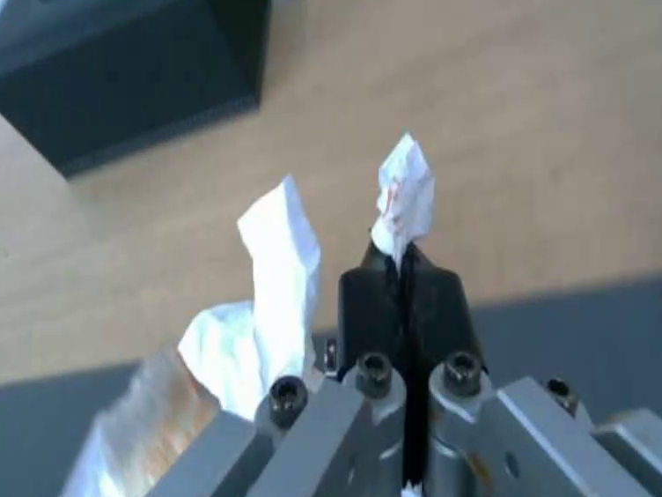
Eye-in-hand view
[request] Of the spot at (194,272) and the spot at (19,248), which is a longer way from the camera? Return JSON.
[reply] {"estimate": "spot at (19,248)"}
[request] Is the spot at (639,6) or the spot at (91,133) the nearer one? Return JSON.
[reply] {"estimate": "spot at (639,6)"}
[request] Guess how far the spot at (197,255) is from the lens. (Unit: cm) Return JSON.
[reply] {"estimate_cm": 32.8}
[request] Compute the depth of the spot at (438,392) in camera coordinates. (Unit: cm) Return JSON.
[reply] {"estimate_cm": 9.3}
[request] Check whether the distance from the camera to the spot at (448,117) is below 10 cm. Return JSON.
[reply] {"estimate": false}
[request] What distance is there between the spot at (197,255) and the spot at (438,392)? (Unit: cm) Return JSON.
[reply] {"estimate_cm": 26.7}
[request] What's the straight distance from the spot at (639,6) over to the spot at (19,248)? (Unit: cm) Return JSON.
[reply] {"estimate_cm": 53.4}
